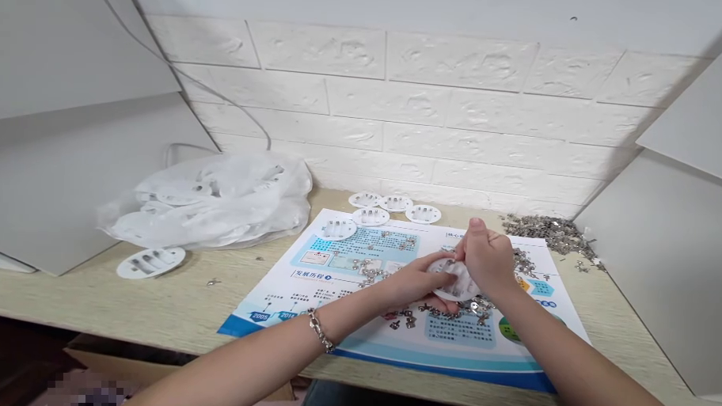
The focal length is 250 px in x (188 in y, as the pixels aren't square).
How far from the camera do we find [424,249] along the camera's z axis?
408 millimetres

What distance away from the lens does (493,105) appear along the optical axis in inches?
14.07

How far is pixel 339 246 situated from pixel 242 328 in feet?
0.591

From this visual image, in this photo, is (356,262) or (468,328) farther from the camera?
(356,262)

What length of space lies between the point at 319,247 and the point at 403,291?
0.654 ft

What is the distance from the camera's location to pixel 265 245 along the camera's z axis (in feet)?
1.446

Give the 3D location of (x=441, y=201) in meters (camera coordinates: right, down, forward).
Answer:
(0.177, -0.004, 0.531)

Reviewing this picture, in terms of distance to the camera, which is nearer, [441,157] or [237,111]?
[441,157]

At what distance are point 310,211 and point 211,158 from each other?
219 mm

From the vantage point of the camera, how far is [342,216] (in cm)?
48.8

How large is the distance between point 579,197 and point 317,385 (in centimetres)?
64.5

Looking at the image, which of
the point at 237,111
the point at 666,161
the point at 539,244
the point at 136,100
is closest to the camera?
the point at 666,161

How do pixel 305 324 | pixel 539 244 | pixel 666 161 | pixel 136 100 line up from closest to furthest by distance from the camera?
pixel 305 324
pixel 666 161
pixel 539 244
pixel 136 100

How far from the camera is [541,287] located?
32.5 cm

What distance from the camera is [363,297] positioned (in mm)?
266

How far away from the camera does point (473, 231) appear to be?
266 mm

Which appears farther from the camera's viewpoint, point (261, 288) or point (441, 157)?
point (441, 157)

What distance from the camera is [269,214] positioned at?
40.9 centimetres

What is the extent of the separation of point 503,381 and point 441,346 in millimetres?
73

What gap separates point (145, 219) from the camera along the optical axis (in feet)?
1.392

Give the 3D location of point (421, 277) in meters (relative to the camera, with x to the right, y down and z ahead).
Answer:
(0.069, 0.109, 0.269)

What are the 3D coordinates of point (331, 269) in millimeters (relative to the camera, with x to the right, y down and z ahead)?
(-41, 131, 384)

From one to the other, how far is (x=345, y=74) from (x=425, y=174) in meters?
0.254
